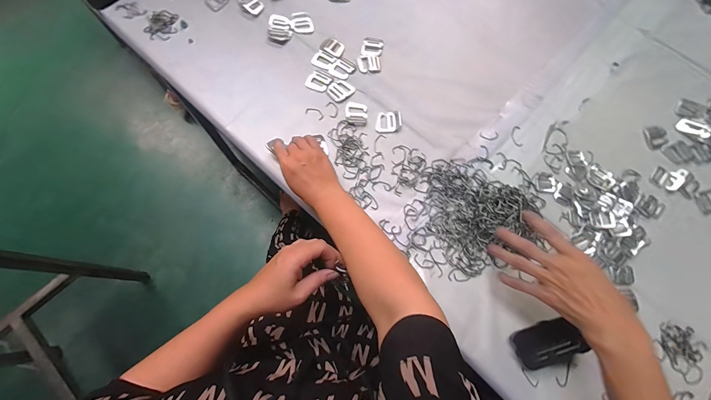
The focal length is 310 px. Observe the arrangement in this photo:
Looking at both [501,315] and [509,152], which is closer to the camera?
[501,315]

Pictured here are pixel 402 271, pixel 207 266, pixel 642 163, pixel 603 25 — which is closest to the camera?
pixel 402 271

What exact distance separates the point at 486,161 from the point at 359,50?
0.331m

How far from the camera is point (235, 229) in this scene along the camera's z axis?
129.4 centimetres

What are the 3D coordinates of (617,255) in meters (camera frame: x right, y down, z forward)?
(0.420, 0.089, 0.494)

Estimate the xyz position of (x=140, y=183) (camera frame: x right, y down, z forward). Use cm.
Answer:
(-96.6, -7.2, 138.4)

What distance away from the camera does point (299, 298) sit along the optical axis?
363 millimetres

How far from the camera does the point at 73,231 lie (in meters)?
1.294

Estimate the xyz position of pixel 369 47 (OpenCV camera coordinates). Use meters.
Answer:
(0.028, -0.308, 0.621)

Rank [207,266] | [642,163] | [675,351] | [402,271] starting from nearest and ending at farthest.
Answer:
[402,271], [675,351], [642,163], [207,266]

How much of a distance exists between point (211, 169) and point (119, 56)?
28.62 inches

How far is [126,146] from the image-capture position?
1.402 meters

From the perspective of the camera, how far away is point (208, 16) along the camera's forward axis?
25.08 inches

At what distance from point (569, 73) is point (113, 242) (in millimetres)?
1660

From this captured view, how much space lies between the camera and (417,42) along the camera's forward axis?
2.071 ft

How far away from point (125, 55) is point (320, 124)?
150.4 cm

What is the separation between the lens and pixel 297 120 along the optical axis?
0.565m

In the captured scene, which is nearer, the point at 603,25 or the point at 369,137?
the point at 369,137

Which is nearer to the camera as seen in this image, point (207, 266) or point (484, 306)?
point (484, 306)

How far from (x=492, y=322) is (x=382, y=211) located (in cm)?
23.6

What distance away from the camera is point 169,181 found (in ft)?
4.579

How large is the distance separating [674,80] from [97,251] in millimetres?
1894

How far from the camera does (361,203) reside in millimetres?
515
